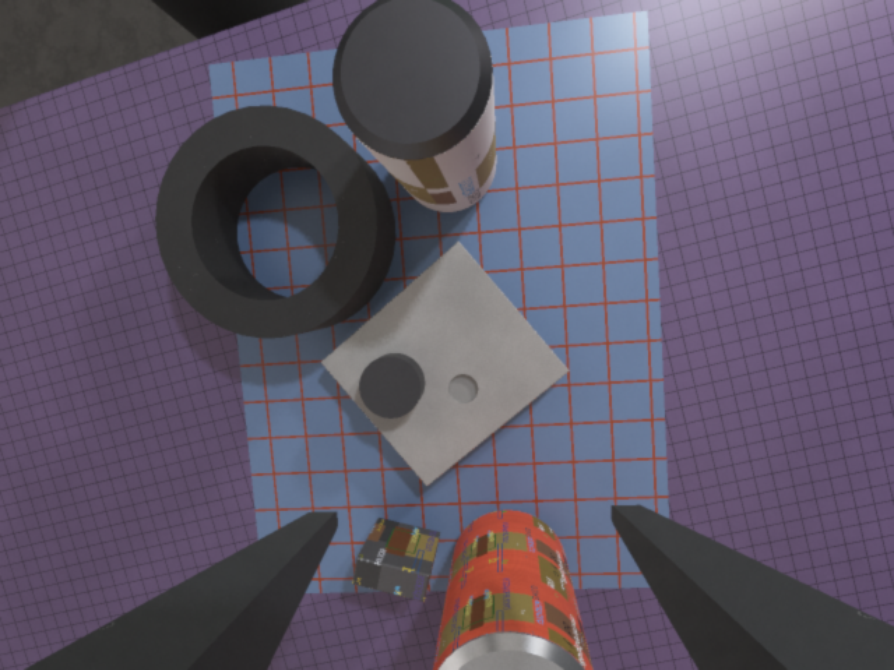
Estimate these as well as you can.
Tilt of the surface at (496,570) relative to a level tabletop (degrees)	90
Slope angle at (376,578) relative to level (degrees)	0
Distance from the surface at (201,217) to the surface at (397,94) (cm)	16
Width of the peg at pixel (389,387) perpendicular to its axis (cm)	3
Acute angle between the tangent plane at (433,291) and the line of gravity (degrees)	90
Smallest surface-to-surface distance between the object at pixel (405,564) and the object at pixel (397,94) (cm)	18
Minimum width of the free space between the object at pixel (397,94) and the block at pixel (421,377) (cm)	2
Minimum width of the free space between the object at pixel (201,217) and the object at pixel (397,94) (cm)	1
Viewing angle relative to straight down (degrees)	7
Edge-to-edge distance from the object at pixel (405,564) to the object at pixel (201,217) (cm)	12
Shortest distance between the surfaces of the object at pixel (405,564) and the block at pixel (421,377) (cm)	3
